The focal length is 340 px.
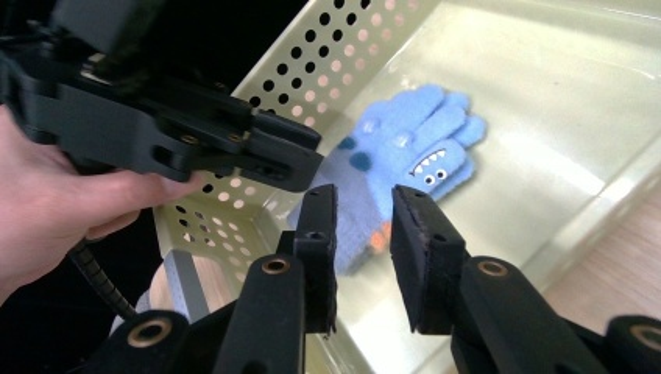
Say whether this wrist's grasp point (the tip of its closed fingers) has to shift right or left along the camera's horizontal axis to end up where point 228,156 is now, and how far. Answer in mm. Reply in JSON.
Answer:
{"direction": "left", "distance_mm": 56}

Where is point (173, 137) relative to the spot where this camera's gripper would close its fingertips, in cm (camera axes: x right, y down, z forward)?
(-7.1, -2.6, 2.2)

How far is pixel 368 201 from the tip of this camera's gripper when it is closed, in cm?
9.4

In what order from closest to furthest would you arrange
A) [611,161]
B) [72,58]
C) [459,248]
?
[459,248] < [72,58] < [611,161]

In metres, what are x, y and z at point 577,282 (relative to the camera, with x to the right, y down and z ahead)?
(0.113, 0.044, 0.153)

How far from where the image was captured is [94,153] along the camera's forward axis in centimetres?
13.5

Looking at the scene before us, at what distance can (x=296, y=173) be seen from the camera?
177 mm

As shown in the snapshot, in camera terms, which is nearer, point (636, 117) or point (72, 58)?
point (72, 58)

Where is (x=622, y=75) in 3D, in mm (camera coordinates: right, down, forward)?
(152, -58, 175)

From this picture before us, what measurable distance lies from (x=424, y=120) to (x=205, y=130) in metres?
0.136

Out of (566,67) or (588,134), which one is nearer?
(588,134)

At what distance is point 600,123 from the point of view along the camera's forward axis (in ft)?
0.565

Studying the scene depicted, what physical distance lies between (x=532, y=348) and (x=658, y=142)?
17.4 centimetres

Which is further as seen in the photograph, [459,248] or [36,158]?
[36,158]

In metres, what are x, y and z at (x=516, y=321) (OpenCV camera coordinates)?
(0.026, 0.019, 0.046)

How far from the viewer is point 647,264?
14.3 centimetres

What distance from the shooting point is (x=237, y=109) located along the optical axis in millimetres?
191

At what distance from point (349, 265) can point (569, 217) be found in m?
0.123

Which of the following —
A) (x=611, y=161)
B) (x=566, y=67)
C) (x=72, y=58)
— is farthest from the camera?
(x=566, y=67)

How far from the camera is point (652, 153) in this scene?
0.506ft

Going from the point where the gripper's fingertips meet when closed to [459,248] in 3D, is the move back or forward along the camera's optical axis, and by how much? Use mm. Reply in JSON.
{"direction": "back", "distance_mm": 46}

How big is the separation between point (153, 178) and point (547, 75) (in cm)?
22.2

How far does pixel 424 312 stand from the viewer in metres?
0.071

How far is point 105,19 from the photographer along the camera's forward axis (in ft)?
0.421

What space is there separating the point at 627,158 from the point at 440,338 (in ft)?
0.416

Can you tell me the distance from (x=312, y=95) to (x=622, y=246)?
0.208 m

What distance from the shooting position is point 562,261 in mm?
158
